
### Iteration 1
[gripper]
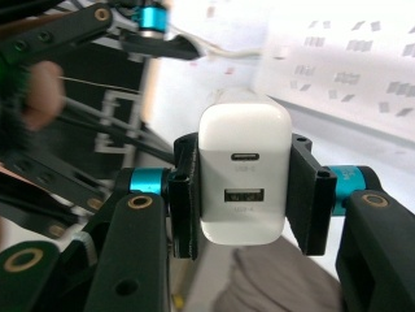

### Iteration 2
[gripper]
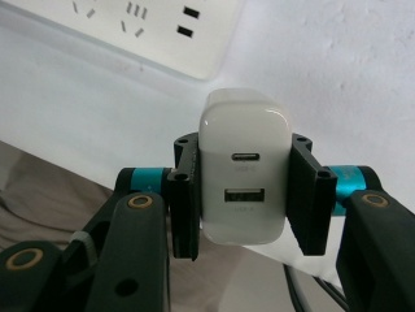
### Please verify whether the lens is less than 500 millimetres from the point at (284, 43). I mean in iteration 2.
Yes.

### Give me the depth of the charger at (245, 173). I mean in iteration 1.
Approximately 100 millimetres.

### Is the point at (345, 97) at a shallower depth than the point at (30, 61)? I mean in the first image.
No.

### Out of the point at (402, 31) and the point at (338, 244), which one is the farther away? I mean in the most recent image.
Probably the point at (338, 244).

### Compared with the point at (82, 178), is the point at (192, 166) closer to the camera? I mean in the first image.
Yes.

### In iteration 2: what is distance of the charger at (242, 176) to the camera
It's 101 millimetres away.

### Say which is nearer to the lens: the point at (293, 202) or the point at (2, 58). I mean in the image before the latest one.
Should be the point at (293, 202).

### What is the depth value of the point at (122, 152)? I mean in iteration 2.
Around 273 millimetres.

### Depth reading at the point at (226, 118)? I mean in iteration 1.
Roughly 95 millimetres from the viewpoint.

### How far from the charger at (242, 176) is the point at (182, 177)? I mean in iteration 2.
It comes to 25 millimetres.

